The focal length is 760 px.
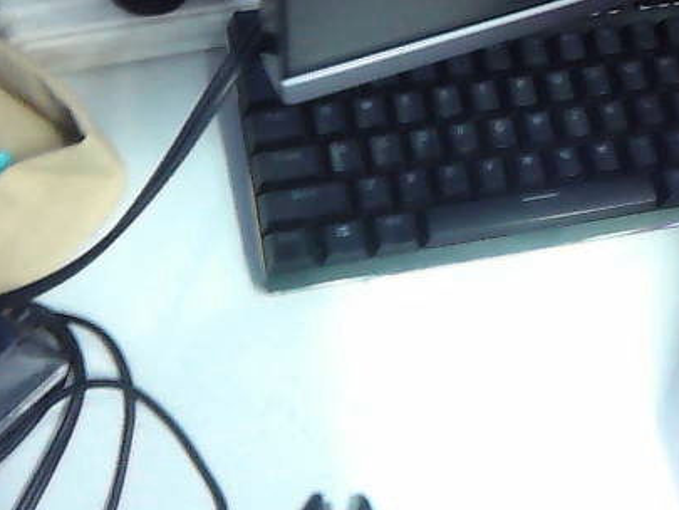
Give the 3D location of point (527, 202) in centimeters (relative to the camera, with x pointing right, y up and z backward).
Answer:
(8.8, 2.5, -35.0)

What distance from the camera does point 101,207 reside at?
36.5cm

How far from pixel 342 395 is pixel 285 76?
173 mm

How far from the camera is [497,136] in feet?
1.159

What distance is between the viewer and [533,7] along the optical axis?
24.8 cm

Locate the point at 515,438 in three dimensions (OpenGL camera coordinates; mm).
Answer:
(83, -86, -359)

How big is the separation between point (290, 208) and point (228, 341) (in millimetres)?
69

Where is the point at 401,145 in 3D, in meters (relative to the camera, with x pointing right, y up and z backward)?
(0.029, 0.052, -0.354)

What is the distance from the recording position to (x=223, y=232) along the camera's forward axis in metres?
0.375

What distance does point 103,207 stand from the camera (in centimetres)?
36.6

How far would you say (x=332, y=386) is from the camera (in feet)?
1.181

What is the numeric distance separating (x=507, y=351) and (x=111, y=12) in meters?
0.248

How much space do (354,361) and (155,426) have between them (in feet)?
0.302

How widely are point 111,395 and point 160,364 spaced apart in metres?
0.023

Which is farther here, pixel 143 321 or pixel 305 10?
pixel 143 321

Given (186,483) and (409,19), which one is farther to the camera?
(186,483)

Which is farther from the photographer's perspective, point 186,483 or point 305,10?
point 186,483

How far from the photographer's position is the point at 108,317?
36.2 centimetres

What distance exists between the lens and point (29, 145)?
0.370 metres

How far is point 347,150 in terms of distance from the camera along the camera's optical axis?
1.147ft
